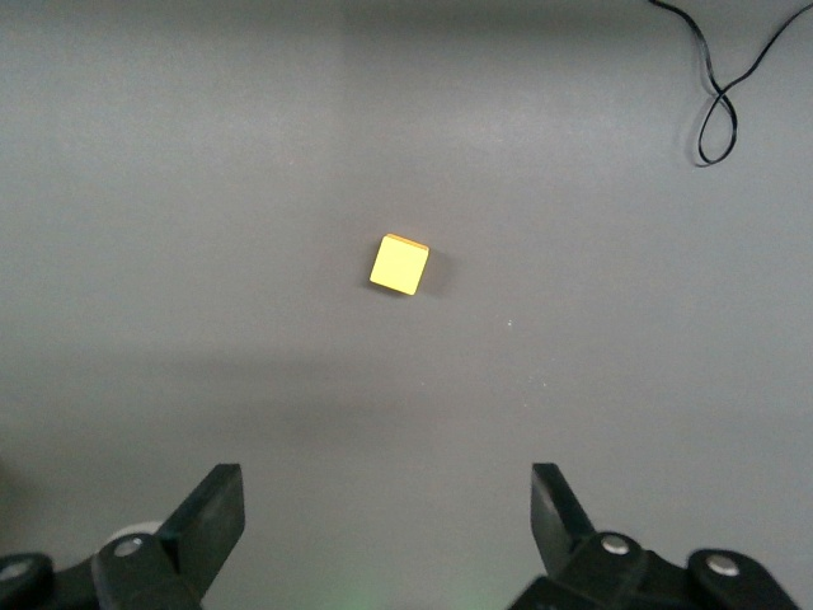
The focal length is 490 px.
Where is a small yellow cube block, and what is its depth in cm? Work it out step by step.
Pixel: (399, 266)
Edges: (391, 288), (407, 240)
Size in pixels = sqrt((407 - 391)^2 + (288 - 240)^2) = 51 px
True size: about 5.4 cm
Depth = focal length * true size / size in pixels = 490 * 5.4 / 51 = 51.9 cm
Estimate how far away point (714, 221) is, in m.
0.551
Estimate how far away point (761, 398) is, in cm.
59.0
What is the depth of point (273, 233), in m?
0.570
